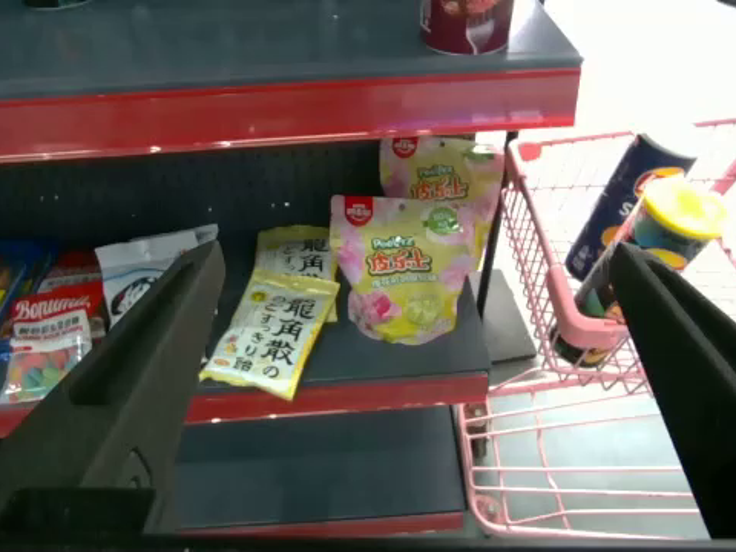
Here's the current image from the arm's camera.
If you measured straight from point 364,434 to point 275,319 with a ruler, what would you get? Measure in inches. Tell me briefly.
About 17.0in.
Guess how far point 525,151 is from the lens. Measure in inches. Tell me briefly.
Estimated at 25.0in.
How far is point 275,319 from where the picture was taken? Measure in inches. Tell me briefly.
That's 27.3in.
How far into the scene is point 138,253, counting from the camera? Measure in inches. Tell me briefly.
Approximately 29.2in.
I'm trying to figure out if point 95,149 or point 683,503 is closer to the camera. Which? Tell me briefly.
Point 95,149 is closer to the camera.
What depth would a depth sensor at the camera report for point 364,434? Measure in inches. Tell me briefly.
Estimated at 40.0in.
